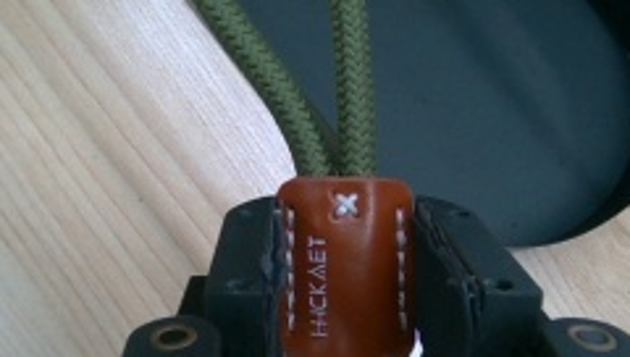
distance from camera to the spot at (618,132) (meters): 0.262
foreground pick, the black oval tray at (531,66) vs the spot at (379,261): spot at (379,261)
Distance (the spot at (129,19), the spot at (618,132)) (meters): 0.224
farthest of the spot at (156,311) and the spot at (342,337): spot at (156,311)
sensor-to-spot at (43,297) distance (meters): 0.220
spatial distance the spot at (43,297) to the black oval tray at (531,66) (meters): 0.233
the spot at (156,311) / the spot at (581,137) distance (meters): 0.199
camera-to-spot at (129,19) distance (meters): 0.253
